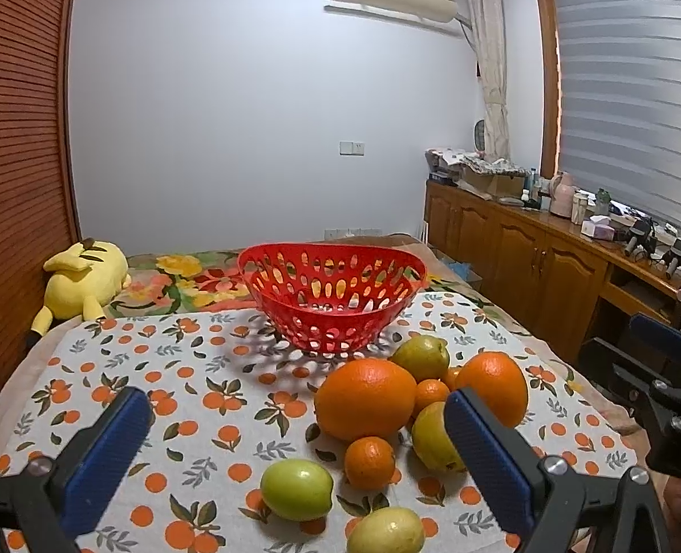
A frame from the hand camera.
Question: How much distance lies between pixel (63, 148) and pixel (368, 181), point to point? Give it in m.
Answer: Straight line: 1.918 m.

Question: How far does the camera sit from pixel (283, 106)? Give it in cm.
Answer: Approximately 203.3 cm.

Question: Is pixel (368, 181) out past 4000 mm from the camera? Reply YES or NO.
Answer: NO

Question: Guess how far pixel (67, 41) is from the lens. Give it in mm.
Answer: 779 mm or so.

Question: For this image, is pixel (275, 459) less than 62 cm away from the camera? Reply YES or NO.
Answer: YES

